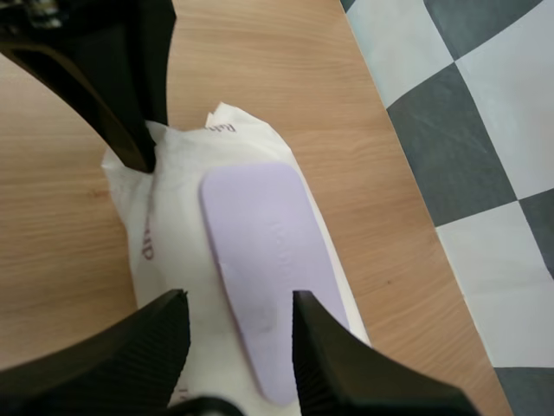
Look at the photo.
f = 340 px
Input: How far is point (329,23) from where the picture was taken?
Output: roughly 39.7 cm
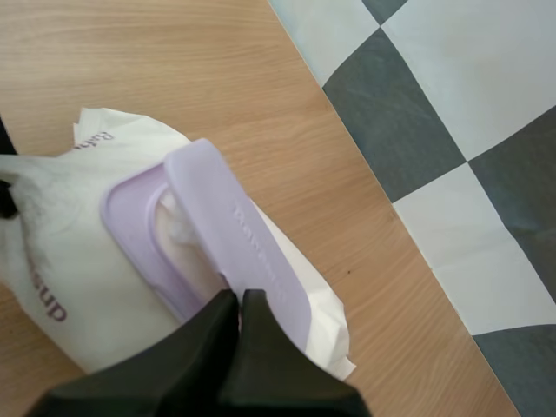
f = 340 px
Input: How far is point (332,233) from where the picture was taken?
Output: roughly 29.6 cm
